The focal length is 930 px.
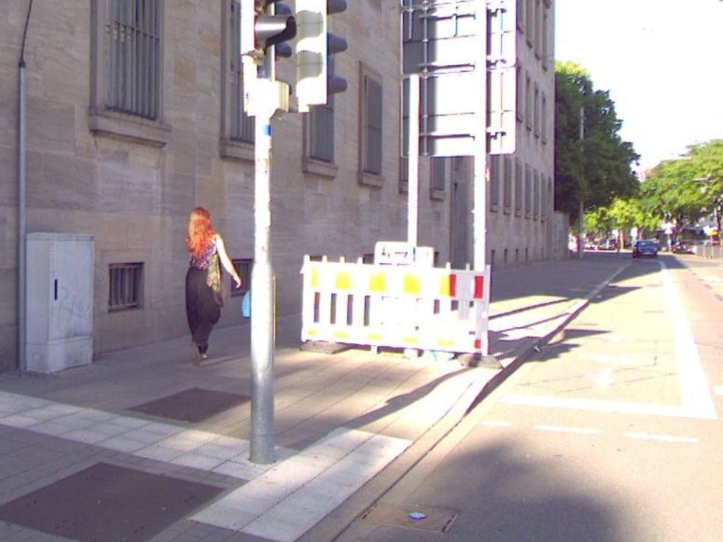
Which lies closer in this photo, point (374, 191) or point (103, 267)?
point (103, 267)

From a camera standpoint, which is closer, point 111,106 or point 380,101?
point 111,106

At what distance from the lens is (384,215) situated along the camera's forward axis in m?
21.0

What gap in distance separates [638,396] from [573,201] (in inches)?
2546

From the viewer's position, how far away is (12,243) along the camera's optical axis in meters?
8.34

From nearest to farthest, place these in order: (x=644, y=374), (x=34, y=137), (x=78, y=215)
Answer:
(x=34, y=137)
(x=78, y=215)
(x=644, y=374)

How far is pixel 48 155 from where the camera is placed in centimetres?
885

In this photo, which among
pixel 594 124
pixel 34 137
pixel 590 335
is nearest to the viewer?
pixel 34 137

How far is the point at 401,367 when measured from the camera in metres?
10.1

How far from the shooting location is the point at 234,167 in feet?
43.4

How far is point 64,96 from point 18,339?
245cm

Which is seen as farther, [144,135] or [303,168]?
[303,168]

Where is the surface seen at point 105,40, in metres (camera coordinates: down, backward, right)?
(-2.43, -9.74, -2.78)

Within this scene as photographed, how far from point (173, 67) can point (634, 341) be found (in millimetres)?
7696

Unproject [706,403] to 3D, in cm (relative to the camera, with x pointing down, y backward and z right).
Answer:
(116, -932, 308)

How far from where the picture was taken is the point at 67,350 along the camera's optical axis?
8680 mm

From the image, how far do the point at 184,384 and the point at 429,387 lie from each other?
241cm

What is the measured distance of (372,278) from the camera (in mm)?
11183

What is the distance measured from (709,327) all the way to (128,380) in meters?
11.5

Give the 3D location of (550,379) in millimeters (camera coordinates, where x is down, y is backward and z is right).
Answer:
(1118, -10645, 1971)

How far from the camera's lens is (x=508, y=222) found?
1535 inches

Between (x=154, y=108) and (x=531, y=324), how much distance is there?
25.4ft

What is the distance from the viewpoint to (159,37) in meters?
10.8
